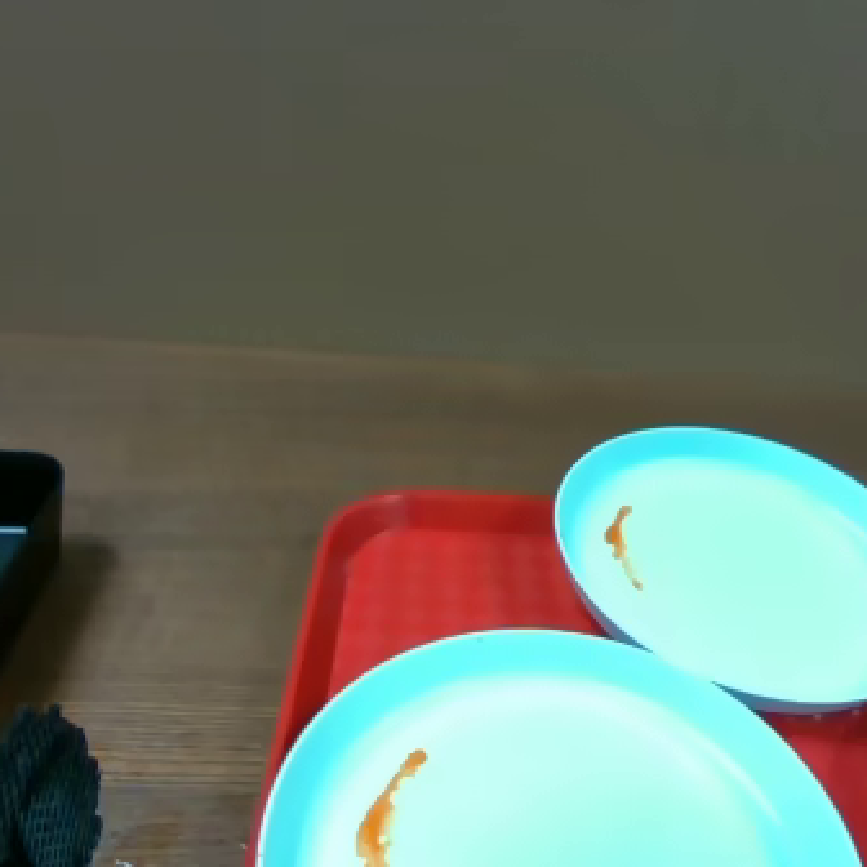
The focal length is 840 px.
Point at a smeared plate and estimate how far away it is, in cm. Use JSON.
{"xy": [607, 803], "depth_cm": 29.1}
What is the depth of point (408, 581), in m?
0.39
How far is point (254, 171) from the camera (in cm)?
54.8
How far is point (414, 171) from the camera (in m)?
0.56
